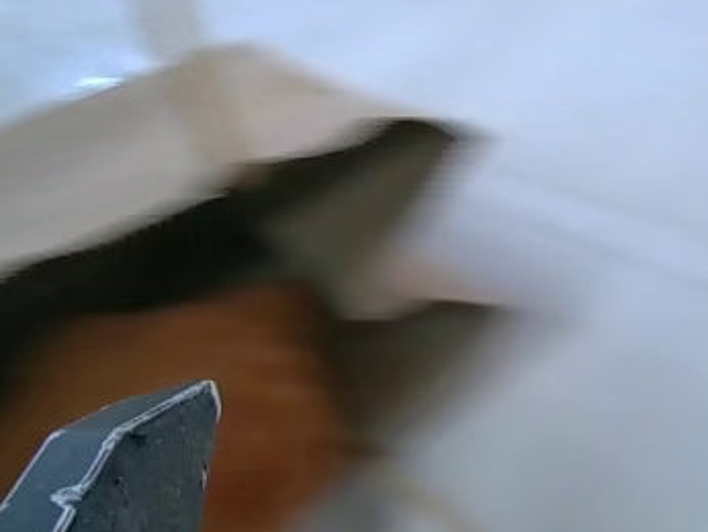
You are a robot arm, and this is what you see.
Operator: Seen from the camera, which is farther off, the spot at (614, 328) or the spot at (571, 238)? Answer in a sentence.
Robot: Between the spot at (614, 328) and the spot at (571, 238), the object deeper in the scene is the spot at (571, 238).
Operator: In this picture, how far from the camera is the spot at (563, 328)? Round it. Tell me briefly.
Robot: The depth of the spot at (563, 328) is 24 centimetres.
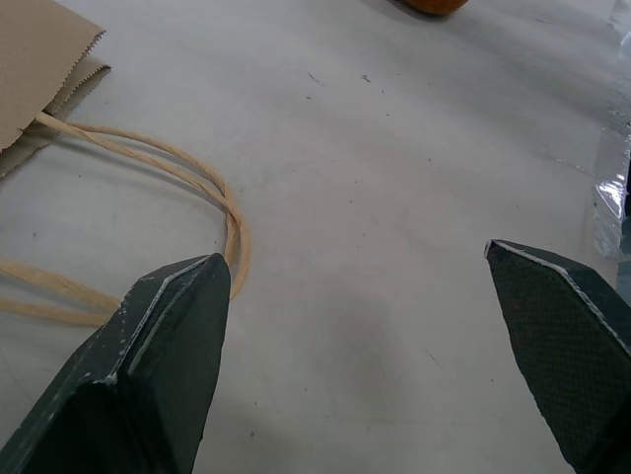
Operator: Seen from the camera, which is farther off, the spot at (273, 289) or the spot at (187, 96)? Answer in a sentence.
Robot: Between the spot at (273, 289) and the spot at (187, 96), the object deeper in the scene is the spot at (187, 96).
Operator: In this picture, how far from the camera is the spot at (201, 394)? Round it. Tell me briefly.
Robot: The depth of the spot at (201, 394) is 7 centimetres.
